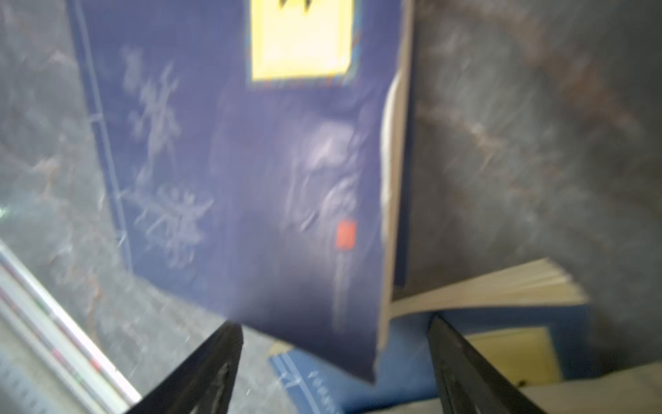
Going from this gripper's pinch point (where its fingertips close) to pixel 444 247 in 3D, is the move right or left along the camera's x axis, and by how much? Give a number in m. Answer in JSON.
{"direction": "right", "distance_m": 0.047}

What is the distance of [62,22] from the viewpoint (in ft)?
0.369

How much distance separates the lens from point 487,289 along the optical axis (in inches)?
3.65

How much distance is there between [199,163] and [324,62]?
0.184ft

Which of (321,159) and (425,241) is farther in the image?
(425,241)

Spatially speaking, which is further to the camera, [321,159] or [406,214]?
[406,214]

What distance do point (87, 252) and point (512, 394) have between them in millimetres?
220

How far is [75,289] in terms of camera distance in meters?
0.157

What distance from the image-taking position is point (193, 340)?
0.466 feet

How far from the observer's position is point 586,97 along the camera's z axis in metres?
0.077

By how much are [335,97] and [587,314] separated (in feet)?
0.407

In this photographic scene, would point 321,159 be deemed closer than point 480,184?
Yes

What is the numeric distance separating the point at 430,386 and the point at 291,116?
0.386ft

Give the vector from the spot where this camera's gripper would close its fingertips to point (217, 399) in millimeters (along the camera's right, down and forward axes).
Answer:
(-39, 15, -14)

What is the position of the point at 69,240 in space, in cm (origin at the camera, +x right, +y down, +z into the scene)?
(-16.8, 2.4, 14.6)

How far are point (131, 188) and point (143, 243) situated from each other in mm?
23

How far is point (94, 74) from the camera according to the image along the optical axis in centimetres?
9.1

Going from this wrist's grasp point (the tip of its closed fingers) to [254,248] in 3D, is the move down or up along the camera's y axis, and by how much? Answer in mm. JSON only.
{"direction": "up", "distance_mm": 34}

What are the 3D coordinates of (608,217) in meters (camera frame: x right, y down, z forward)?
(0.098, 0.006, 0.083)

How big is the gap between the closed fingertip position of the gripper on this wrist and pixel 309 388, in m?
0.046

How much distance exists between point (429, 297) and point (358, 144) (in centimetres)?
7.4

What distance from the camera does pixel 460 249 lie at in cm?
9.6

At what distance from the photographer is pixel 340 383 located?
11.1 cm

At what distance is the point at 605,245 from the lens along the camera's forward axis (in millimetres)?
85

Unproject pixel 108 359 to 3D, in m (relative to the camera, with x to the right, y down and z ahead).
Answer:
(-0.163, 0.108, 0.167)
